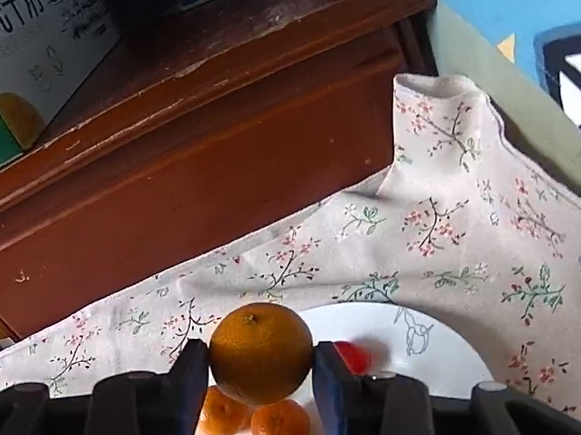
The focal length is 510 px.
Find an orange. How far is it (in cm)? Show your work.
Position in the image: (262, 348)
Endpoints: (258, 303), (264, 404)
Size in the image = sqrt((264 - 258)^2 + (404 - 303)^2) = 101 px
Actual size ≈ 2.9 cm
Distance from the camera = focal length * actual size / size in the image = 510 * 2.9 / 101 = 14.6 cm
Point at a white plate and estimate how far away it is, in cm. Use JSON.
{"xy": [407, 342], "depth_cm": 28.7}
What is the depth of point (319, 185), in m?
0.409
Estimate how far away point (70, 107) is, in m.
0.399
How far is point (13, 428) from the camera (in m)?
0.072
